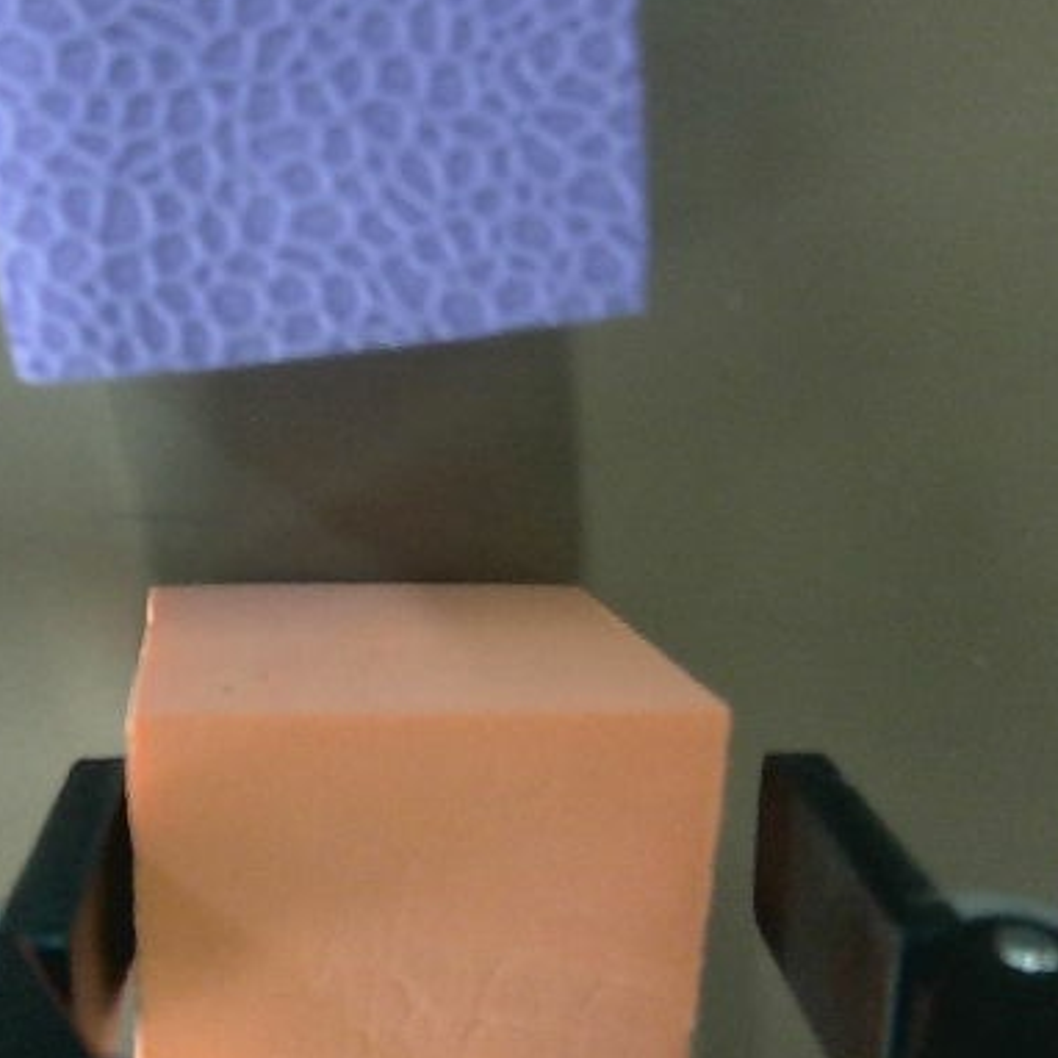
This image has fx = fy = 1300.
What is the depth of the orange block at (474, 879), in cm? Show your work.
True size ≈ 5.9 cm
Opposite edges: (137, 879), (707, 879)
Size in pixels = 707 − 137 = 570 px
Distance = focal length × true size ÷ size in pixels = 1300 × 5.9 ÷ 570 = 13.5 cm
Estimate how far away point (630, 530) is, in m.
0.188
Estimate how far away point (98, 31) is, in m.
0.111
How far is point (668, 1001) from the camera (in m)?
0.136
